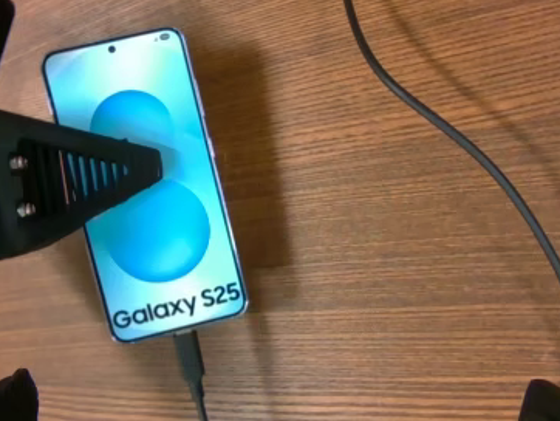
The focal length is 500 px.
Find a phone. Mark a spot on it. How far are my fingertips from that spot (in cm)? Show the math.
Where the fingertips would meet: at (277, 402), depth ≈ 9.5 cm
Phone: at (119, 81), depth ≈ 23.7 cm
Forward = object depth − fingertip depth = 23.7 − 9.5 = 14.2 cm
Right of the fingertips ≈ -7.5 cm
Down from the fingertips ≈ -10.0 cm
Straight-line distance = √(forward² + right² + down²) = √(14.2² + (-7.5)² + (-10.0)²) = 18.9 cm
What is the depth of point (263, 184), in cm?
27.8
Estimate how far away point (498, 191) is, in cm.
23.4
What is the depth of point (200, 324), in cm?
24.7
